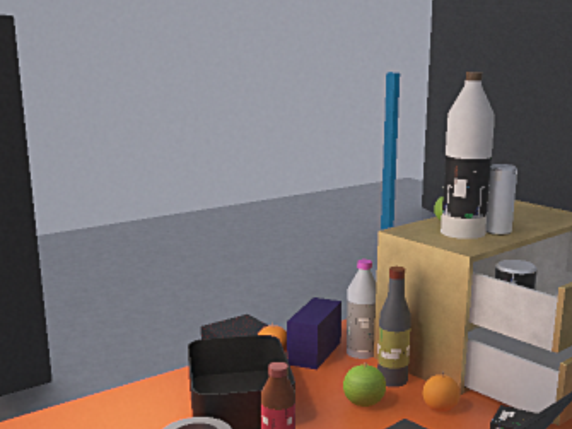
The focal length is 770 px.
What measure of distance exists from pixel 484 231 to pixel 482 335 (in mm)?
205

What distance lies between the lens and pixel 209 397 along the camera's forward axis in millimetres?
1274

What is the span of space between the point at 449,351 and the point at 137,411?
58.2 centimetres

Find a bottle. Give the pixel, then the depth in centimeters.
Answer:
(468, 163), 144.0 centimeters

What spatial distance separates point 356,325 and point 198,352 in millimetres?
324

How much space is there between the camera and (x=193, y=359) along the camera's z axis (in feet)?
4.906

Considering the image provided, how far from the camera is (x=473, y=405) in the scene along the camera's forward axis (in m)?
1.383

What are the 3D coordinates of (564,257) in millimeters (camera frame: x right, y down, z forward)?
(617, 95, 1671)

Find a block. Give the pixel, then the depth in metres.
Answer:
[313,332], 1.524 metres

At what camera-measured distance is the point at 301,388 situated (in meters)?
1.461

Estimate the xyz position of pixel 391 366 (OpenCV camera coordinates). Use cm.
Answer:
(20.2, 29.1, 145.1)

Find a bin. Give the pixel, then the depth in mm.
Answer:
(231, 375), 1516 mm

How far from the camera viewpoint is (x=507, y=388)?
135.6 centimetres

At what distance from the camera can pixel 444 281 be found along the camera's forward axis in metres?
1.410

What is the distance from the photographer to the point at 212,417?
4.210ft

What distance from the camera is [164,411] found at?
1.385 m
